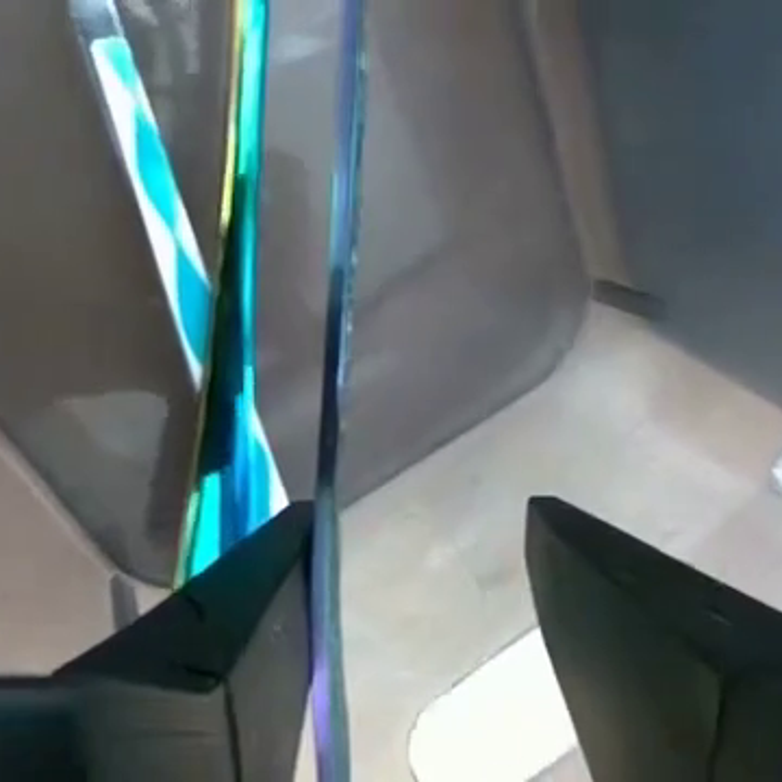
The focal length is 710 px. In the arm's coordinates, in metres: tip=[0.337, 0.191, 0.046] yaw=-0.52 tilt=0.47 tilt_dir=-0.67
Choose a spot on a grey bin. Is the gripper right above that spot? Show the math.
Grey bin: pixel (392, 283)
Spot straight below the gripper: (306, 413)
Error right in the image ≈ 0.019 m
Error up in the image ≈ 0.026 m
Image right, in the arm's axes = (cos(yaw), sin(yaw)) = (cos(-0.52), sin(-0.52)) = (0.868, -0.497)
Image up, in the arm's axes = (-sin(yaw), cos(yaw)) = (0.497, 0.868)
Move = error right * image right + error up * image up = 0.019 * (0.868, -0.497) + 0.026 * (0.497, 0.868) = (0.029, 0.013) m
Target = tip + move = (0.337, 0.191) + (0.029, 0.013) = (0.366, 0.204) m
Distance to move = sqrt(0.029^2 + 0.013^2) = 0.032 m
Lined up (within 0.02 m)? 0.032 >= 0.02, so no
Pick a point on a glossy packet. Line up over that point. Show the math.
Glossy packet: pixel (222, 326)
Spot straight below the gripper: (306, 413)
Error right in the image ≈ -0.018 m
Error up in the image ≈ 0.023 m
Image right, in the arm's axes = (cos(yaw), sin(yaw)) = (cos(-0.52), sin(-0.52)) = (0.868, -0.497)
Image up, in the arm's axes = (-sin(yaw), cos(yaw)) = (0.497, 0.868)
Move = error right * image right + error up * image up = -0.018 * (0.868, -0.497) + 0.023 * (0.497, 0.868) = (-0.004, 0.029) m
Target = tip + move = (0.337, 0.191) + (-0.004, 0.029) = (0.333, 0.220) m
Distance to move = sqrt((-0.004)^2 + 0.029^2) = 0.029 m
Already lined up (within 0.02 m)? 0.029 >= 0.02, so no
